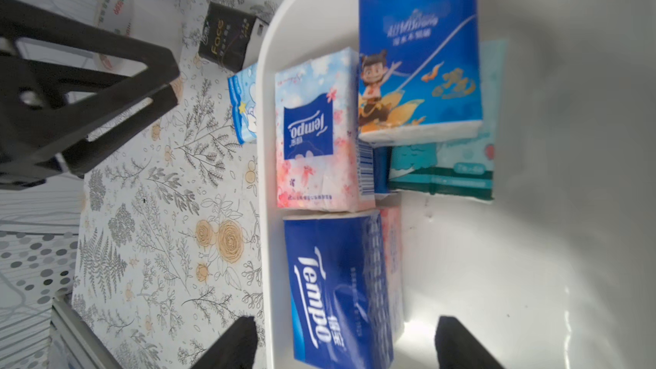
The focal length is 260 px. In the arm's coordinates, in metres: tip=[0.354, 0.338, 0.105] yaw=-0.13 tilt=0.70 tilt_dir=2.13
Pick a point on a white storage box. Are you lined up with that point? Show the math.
White storage box: at (558, 232)
Going straight down, the gripper lands at: (382, 298)
Error right in the picture ≈ 0.080 m
Error up in the picture ≈ 0.031 m
Picture right, in the arm's axes = (cos(yaw), sin(yaw)) = (cos(-0.13), sin(-0.13)) = (0.992, -0.130)
Picture up, in the arm's axes = (-sin(yaw), cos(yaw)) = (0.130, 0.992)
Move = error right × picture right + error up × picture up = 0.080 × (0.992, -0.130) + 0.031 × (0.130, 0.992) = (0.083, 0.020) m
New position = tip + move = (0.354, 0.338) + (0.083, 0.020) = (0.437, 0.358) m
Length of the move = √(0.083² + 0.020²) = 0.085 m
Lined up (within 0.02 m)? 0.085 ≥ 0.02, so no
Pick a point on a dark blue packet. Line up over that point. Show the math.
Dark blue packet: at (336, 297)
Going straight down, the gripper lands at: (382, 298)
Error right in the picture ≈ -0.018 m
Error up in the picture ≈ 0.003 m
Picture right, in the arm's axes = (cos(yaw), sin(yaw)) = (cos(-0.13), sin(-0.13)) = (0.992, -0.130)
Picture up, in the arm's axes = (-sin(yaw), cos(yaw)) = (0.130, 0.992)
Move = error right × picture right + error up × picture up = -0.018 × (0.992, -0.130) + 0.003 × (0.130, 0.992) = (-0.017, 0.005) m
New position = tip + move = (0.354, 0.338) + (-0.017, 0.005) = (0.337, 0.343) m
Length of the move = √((-0.017)² + 0.005²) = 0.018 m
Lined up before the move (within 0.02 m)? 0.018 < 0.02, so yes
